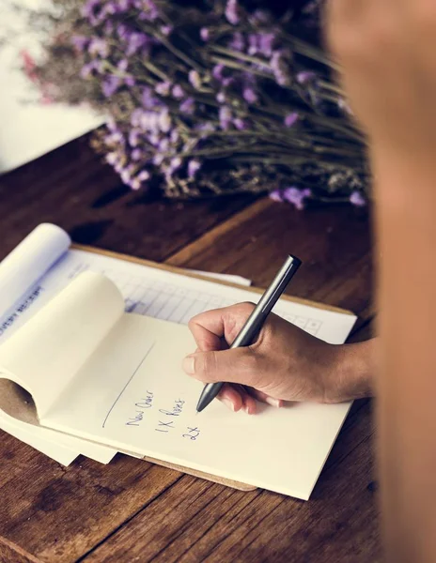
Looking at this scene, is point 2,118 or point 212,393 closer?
point 212,393

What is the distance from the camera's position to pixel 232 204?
1290 mm

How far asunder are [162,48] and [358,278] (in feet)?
2.02

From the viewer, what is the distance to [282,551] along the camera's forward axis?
27.1 inches

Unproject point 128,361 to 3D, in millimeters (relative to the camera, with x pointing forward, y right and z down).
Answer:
(895, -108, 97)

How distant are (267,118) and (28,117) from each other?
199 cm

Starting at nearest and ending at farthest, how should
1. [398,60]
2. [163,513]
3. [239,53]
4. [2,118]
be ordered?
1. [398,60]
2. [163,513]
3. [239,53]
4. [2,118]

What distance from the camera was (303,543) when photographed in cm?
69

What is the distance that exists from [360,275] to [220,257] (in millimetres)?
216

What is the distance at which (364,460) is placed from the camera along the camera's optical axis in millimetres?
777

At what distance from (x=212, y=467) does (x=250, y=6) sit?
3.78 feet

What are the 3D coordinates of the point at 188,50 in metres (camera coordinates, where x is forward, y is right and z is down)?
(1.35, -0.05, -0.42)

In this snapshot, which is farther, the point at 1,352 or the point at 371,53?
the point at 1,352

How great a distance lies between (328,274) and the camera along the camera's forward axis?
1.09m

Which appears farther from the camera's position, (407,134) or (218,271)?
(218,271)

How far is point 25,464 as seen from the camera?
0.82 m

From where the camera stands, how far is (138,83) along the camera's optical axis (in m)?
1.38

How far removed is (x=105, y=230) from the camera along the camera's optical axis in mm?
1247

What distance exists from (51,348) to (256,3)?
3.39 feet

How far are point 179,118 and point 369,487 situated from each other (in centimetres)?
76

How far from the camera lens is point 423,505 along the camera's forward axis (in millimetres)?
342

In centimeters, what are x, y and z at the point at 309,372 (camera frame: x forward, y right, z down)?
(80, 10, 10)

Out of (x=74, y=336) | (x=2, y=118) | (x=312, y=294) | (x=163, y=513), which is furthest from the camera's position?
(x=2, y=118)
